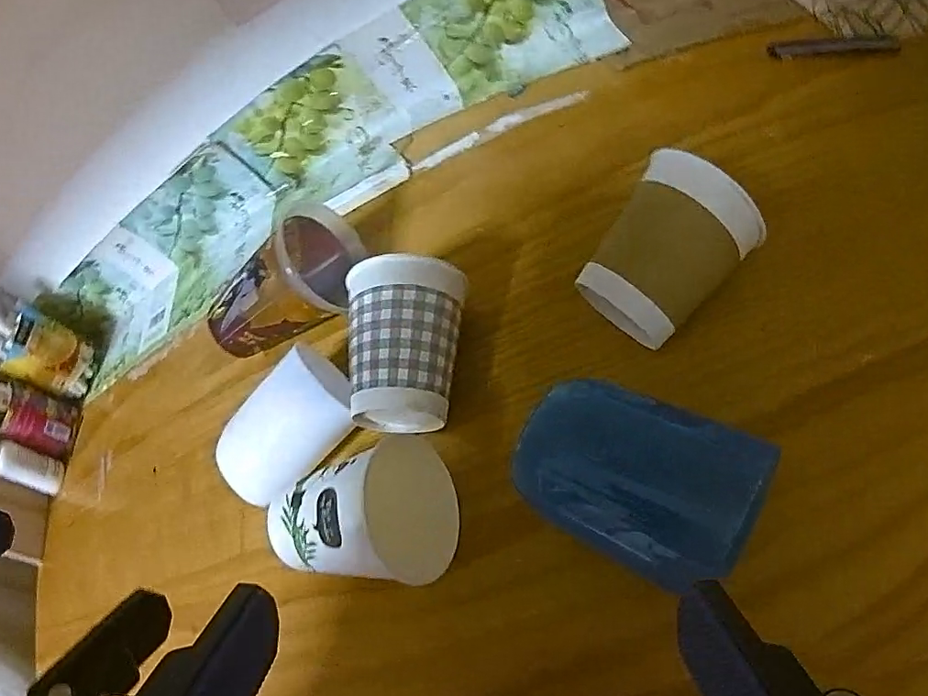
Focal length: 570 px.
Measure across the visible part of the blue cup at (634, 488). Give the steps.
Physical size ≈ 6.4 cm
Edges: (609, 556), (667, 404)
Size in the image = √((667 − 609)² + (556 − 404)²) = 163 px
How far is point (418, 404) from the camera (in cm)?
28.5
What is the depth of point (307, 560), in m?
0.28
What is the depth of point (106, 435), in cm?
52.2
